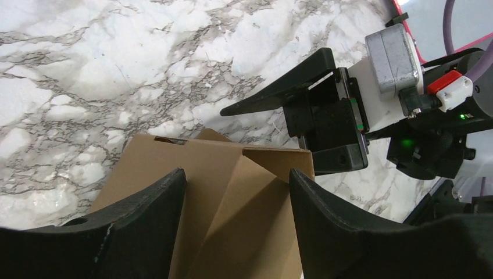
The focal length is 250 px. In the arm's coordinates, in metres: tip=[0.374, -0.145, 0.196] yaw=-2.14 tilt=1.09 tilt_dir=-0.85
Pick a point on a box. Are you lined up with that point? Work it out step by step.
Box: pixel (236, 243)
Where the gripper would land if it went straight down: (236, 174)
Offset right in the picture ≈ -0.003 m
Offset up in the picture ≈ -0.038 m
Picture right, in the arm's axes = (cos(yaw), sin(yaw)) = (cos(-2.14), sin(-2.14)) = (-0.539, -0.842)
Picture up, in the arm's axes = (-sin(yaw), cos(yaw)) = (0.842, -0.539)
Move = offset right × picture right + offset up × picture up = -0.003 × (-0.539, -0.842) + (-0.038) × (0.842, -0.539) = (-0.030, 0.023) m
Goal = tip + move = (0.374, -0.145) + (-0.030, 0.023) = (0.344, -0.122) m
Length of the move = √((-0.030)² + 0.023²) = 0.038 m
Lined up (within 0.02 m)? 0.038 ≥ 0.02, so no
